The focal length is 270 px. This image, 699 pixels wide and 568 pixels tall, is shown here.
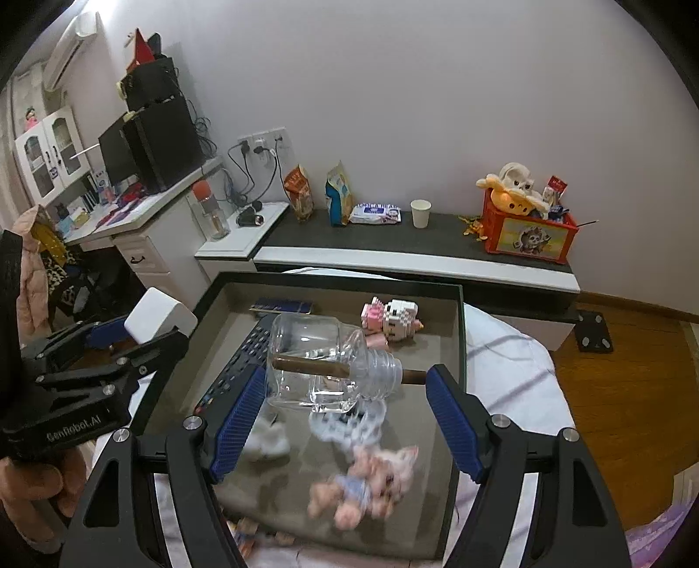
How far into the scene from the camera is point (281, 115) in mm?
858

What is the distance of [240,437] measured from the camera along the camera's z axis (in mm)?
81

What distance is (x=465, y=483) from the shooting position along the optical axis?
0.17 metres

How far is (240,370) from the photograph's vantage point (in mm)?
254

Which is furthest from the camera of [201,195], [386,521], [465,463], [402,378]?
[201,195]

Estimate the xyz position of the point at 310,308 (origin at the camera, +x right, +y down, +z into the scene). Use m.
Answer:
(-0.038, 0.010, 0.300)

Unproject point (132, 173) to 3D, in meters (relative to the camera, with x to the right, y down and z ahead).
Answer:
(-1.179, -0.700, 1.023)

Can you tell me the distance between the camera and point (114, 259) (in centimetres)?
121.7

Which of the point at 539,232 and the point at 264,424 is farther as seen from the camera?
the point at 539,232

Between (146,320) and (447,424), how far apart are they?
0.18 m

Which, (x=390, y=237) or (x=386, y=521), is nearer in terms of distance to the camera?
(x=386, y=521)

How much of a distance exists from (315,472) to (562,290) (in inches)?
34.98

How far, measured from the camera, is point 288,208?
1160 millimetres

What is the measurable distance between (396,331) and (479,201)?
0.92 metres

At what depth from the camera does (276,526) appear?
15.7cm

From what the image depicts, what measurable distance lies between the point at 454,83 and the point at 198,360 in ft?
3.31

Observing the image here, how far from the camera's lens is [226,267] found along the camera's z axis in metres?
1.00
